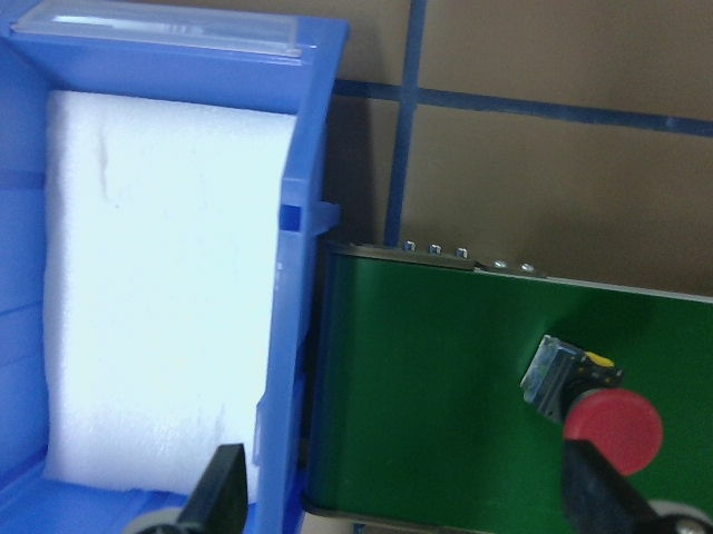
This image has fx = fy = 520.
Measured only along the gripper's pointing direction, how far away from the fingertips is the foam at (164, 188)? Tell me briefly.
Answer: I'd say 170 mm.
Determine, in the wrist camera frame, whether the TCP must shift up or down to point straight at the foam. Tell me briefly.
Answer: Nudge it up.
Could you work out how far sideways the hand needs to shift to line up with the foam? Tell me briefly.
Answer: Around 134 mm left.
